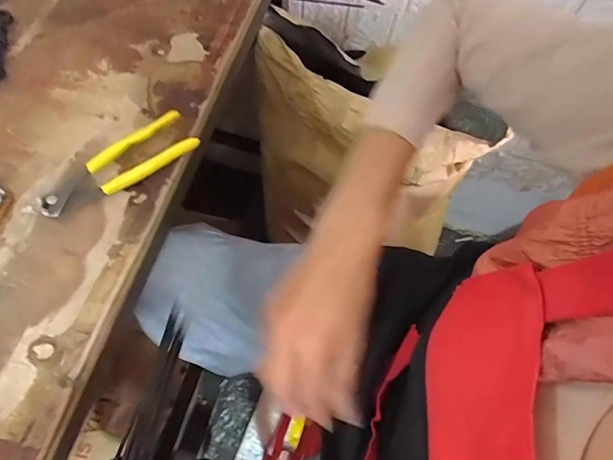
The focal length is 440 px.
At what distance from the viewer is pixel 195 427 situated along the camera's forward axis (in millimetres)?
1018

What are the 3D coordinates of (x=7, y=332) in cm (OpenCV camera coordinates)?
(-27.0, 9.2, 38.8)

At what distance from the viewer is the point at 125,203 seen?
440 mm

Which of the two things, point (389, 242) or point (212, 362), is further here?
point (389, 242)

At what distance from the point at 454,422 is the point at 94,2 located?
0.586 m

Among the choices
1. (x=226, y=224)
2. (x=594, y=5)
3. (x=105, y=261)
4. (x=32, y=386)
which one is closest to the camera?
(x=32, y=386)

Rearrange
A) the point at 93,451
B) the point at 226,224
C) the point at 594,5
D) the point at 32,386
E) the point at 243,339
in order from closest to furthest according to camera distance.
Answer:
the point at 32,386 → the point at 243,339 → the point at 594,5 → the point at 93,451 → the point at 226,224

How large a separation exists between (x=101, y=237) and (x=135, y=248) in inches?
1.42

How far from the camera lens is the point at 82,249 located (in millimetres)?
419

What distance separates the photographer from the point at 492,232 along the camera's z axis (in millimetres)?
1225

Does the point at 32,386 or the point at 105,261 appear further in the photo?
the point at 105,261

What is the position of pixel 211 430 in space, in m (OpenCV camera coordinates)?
(-0.224, 0.473, 1.023)

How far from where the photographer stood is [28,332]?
1.275 ft

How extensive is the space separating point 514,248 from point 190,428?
3.145 feet

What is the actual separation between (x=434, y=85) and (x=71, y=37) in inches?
17.01

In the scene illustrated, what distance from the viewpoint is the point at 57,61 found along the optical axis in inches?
19.57

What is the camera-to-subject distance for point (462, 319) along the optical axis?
11.04 inches

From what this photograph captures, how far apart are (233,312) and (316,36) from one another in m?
0.418

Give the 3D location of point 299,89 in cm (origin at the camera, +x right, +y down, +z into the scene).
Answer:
(-1.1, -19.9, 61.6)

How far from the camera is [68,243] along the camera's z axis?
420 mm

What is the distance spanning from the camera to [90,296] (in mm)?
400

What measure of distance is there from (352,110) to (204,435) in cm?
83.6

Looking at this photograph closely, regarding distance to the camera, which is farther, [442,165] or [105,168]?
[442,165]
